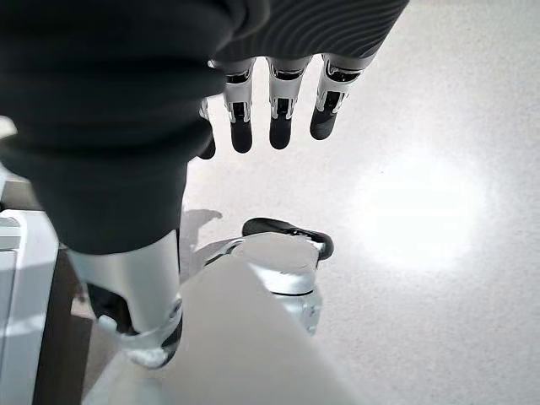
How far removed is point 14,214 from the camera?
1.558 ft

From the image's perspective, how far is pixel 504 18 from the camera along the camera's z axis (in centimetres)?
59.6

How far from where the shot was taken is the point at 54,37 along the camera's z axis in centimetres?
4.1

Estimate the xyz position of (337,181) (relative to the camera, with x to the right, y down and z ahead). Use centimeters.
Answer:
(17.4, -5.6, 62.5)

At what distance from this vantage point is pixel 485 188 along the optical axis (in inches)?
22.43

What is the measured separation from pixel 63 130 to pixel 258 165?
0.629 meters

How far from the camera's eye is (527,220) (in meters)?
0.548

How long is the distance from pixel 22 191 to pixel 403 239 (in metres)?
0.820

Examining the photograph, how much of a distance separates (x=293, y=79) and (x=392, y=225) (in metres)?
0.541

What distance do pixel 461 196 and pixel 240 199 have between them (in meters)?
0.507

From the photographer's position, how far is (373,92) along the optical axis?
0.634 meters

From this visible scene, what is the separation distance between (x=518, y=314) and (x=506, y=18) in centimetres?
66.6

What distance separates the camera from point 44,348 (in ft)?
1.910

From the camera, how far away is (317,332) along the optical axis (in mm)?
604

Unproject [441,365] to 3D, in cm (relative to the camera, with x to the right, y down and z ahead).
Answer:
(37.1, 33.7, 54.8)

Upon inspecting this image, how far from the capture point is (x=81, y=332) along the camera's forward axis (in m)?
0.680

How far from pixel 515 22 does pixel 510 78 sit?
13.5 centimetres

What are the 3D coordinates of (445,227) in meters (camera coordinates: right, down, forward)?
(0.393, 0.048, 0.571)
